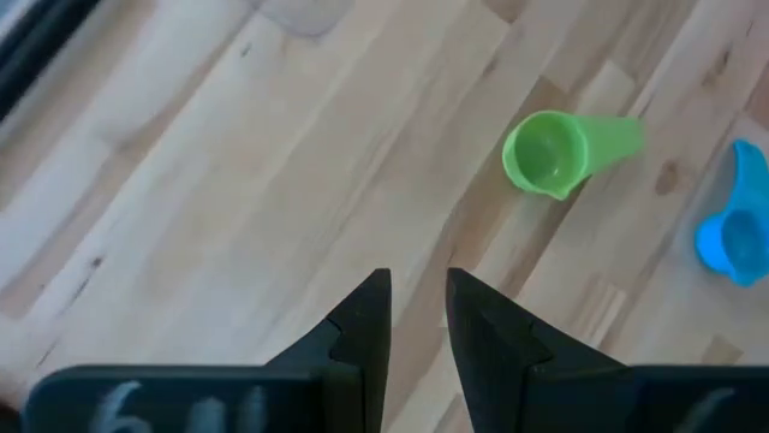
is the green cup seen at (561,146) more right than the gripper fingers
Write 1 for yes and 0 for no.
1
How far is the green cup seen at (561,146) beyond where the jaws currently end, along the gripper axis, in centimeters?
22.6cm.
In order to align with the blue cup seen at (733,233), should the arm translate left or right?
Right.
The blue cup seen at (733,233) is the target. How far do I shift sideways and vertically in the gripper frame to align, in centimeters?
Right: 29.4cm, down: 7.1cm.
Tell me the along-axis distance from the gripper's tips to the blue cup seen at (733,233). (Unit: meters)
0.219m.
